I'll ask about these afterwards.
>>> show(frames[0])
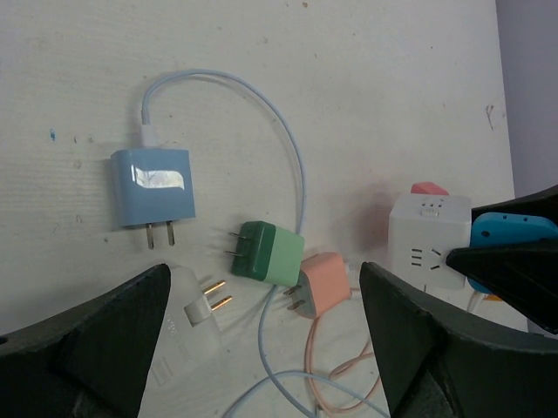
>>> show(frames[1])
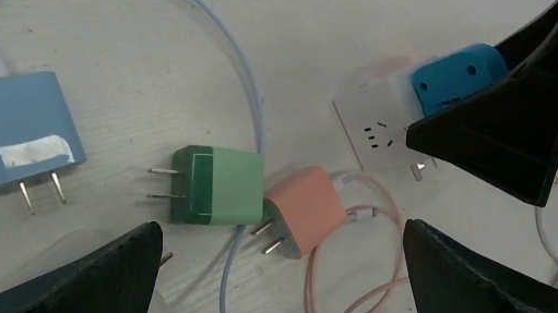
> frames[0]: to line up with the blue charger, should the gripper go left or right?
Left.
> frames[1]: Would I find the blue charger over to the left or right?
Left.
